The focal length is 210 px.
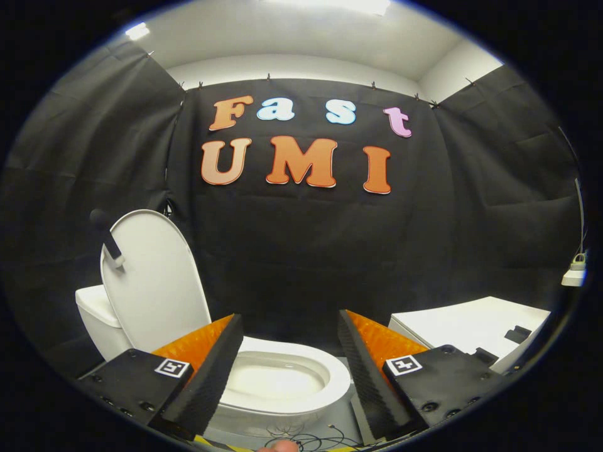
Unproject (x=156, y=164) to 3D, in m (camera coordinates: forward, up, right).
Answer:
(1.038, 0.475, -0.927)

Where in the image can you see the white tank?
(95,314)

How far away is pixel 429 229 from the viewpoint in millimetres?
1082

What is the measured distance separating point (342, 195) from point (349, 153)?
0.972 feet

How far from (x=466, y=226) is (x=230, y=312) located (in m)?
1.691

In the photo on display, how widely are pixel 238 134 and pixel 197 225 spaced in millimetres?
706

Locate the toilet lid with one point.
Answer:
(154, 283)

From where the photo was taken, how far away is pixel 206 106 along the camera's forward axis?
115.6 centimetres

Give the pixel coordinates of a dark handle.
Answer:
(108, 237)

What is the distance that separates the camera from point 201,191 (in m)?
1.151

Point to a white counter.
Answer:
[468, 327]

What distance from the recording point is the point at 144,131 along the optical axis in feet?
2.894

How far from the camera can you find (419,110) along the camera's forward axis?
113.5 cm

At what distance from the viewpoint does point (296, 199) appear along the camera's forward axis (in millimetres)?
1095

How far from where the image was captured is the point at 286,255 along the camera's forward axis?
43.40 inches

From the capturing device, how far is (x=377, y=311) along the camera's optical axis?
3.569ft

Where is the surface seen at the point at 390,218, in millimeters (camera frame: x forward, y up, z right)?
(1093, 55, 504)

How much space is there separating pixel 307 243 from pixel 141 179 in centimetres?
108.8
